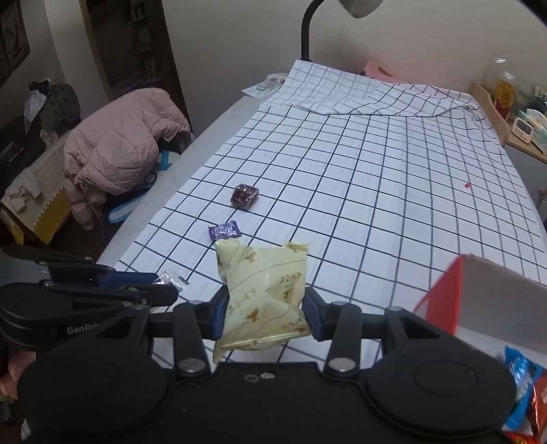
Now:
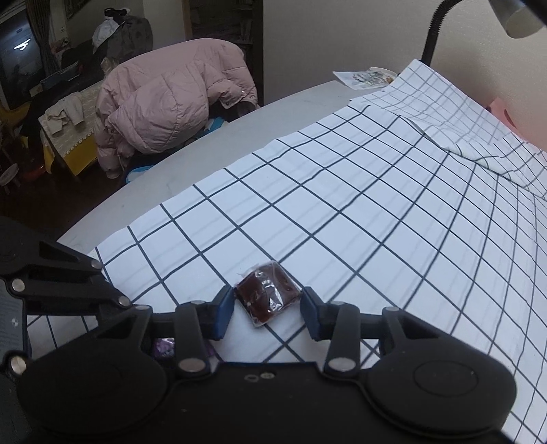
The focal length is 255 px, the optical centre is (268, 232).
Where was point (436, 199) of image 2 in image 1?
[322, 142]
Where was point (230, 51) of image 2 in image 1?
[159, 95]
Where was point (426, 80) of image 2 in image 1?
[308, 72]
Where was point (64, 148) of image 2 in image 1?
[30, 222]
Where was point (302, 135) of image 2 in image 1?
[237, 137]
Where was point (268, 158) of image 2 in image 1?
[224, 154]
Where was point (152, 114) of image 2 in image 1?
[117, 161]
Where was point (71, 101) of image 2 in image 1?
[26, 177]
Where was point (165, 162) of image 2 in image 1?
[165, 174]
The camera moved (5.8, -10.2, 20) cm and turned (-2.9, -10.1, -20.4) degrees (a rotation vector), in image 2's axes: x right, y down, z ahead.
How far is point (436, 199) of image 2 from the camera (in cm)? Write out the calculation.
Match in image 1: (322, 142)
Lens distortion: too large to triangulate
Depth ≈ 24.2 cm
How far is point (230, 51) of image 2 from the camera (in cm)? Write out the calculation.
Match in image 1: (159, 95)
Lens distortion: too large to triangulate
Depth ≈ 67.0 cm
